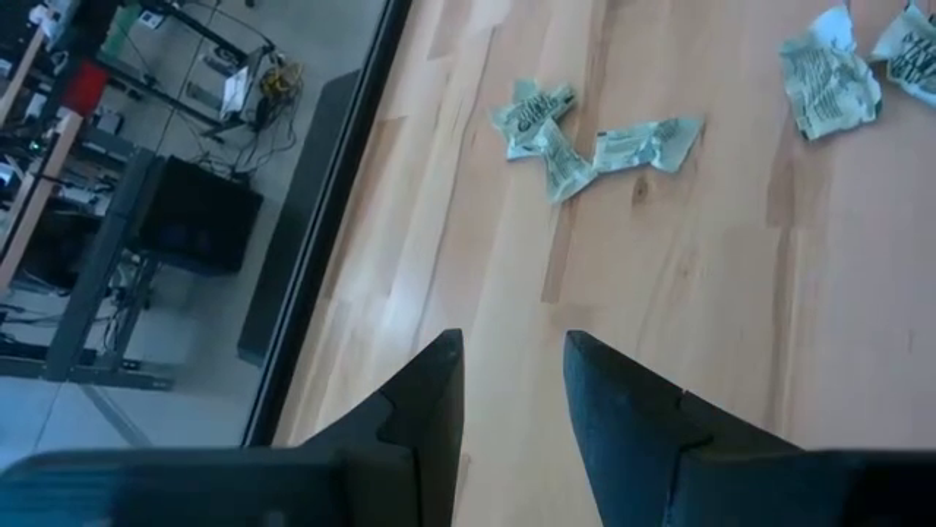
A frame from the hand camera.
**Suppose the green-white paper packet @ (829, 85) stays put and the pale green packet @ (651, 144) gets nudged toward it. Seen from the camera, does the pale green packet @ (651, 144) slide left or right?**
right

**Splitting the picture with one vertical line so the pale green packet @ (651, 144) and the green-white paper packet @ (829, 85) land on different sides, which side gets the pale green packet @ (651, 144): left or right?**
left

